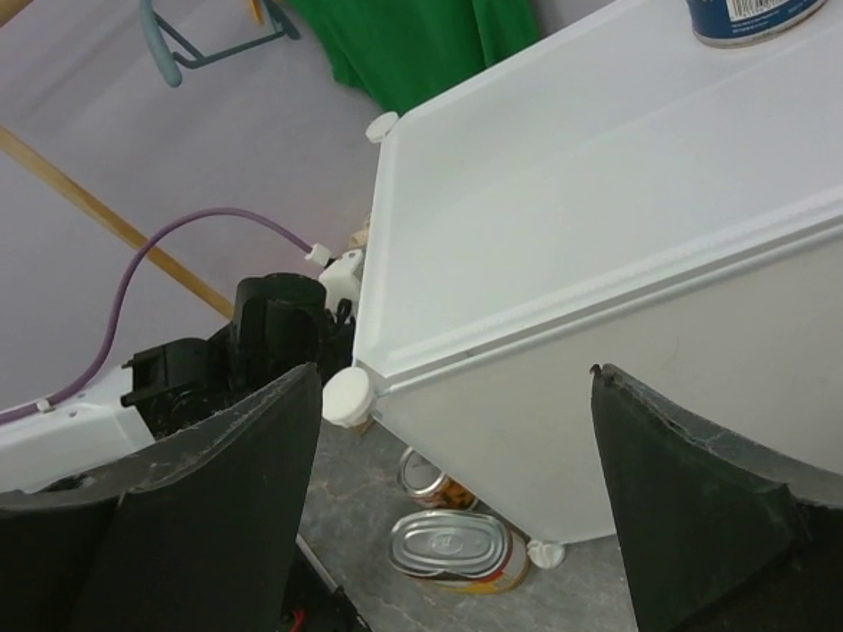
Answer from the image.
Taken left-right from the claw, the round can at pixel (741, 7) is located 16.8 centimeters to the right.
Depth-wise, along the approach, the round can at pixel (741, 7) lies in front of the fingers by 26.8 centimeters.
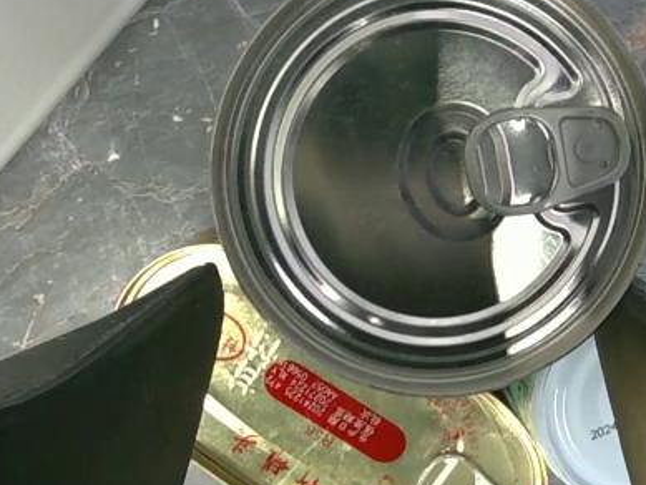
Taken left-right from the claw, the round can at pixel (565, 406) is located 4.3 centimeters to the right.
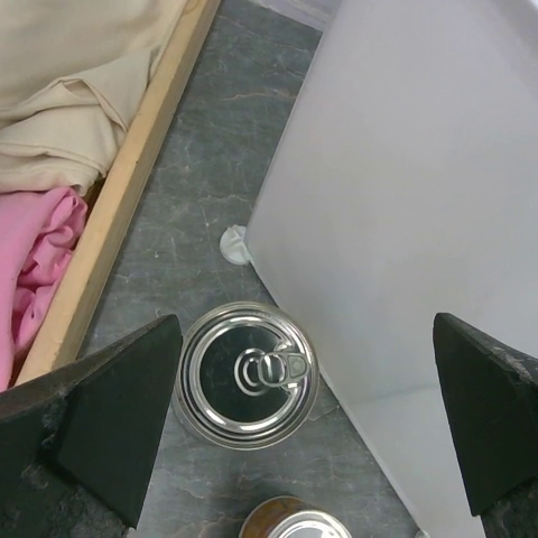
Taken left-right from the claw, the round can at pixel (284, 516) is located 1.5 centimeters to the left.
